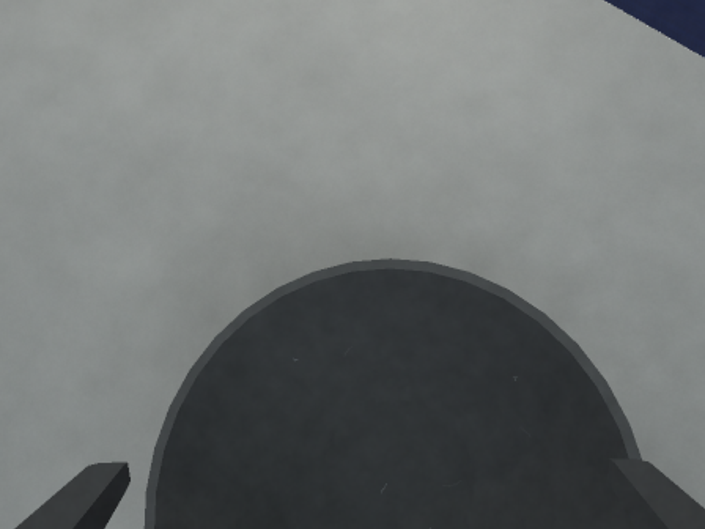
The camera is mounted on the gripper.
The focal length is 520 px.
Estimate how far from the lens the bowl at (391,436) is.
The bowl at (391,436) sits about 183 millimetres away.
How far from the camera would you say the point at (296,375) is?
The depth is 182 millimetres.
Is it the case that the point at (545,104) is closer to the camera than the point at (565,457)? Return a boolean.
False
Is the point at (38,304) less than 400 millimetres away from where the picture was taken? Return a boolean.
True
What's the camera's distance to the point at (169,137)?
It's 233 millimetres away.
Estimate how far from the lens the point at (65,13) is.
The camera is 259 millimetres from the point at (65,13).
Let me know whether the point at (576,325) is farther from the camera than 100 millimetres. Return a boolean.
True
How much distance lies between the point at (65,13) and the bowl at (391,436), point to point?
Looks like 251 millimetres.
